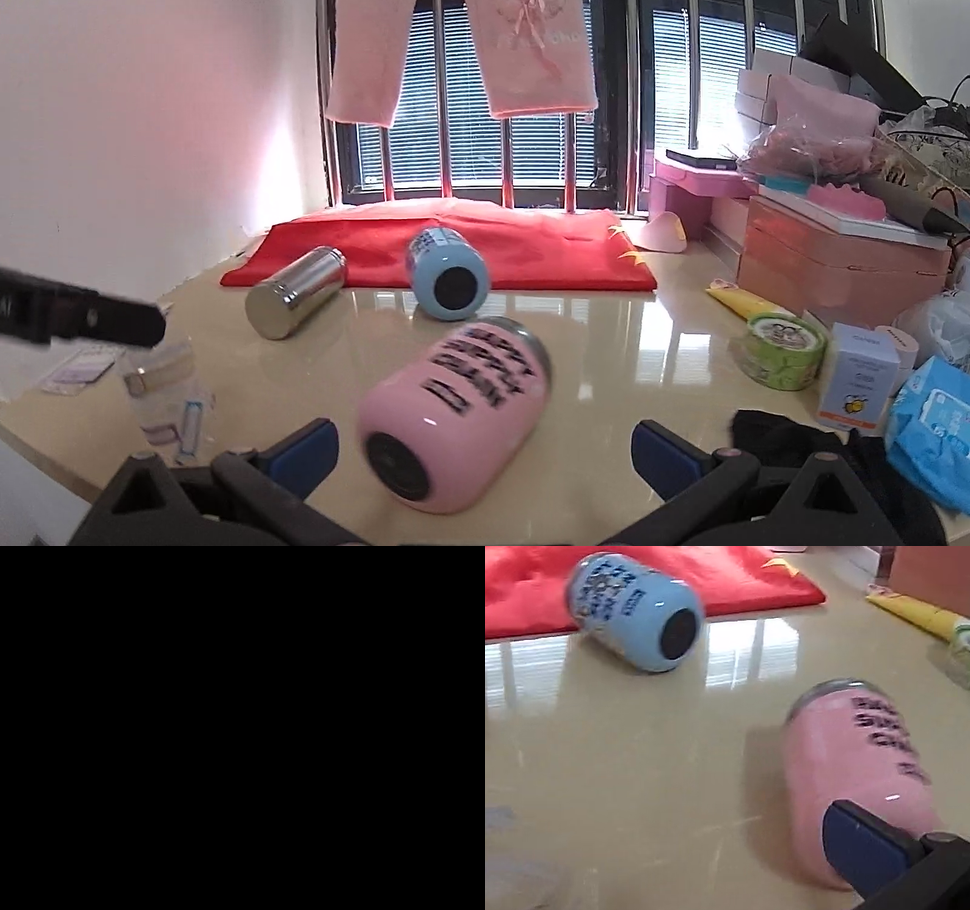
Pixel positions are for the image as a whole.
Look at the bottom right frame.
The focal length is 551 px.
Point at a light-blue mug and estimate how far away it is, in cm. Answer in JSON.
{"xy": [635, 612], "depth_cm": 44.7}
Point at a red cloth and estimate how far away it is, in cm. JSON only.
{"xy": [521, 569], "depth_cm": 63.4}
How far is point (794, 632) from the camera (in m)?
0.57
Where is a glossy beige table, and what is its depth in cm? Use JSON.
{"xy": [637, 746], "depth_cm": 40.1}
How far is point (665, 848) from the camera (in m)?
0.32
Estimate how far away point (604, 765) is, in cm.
38.3
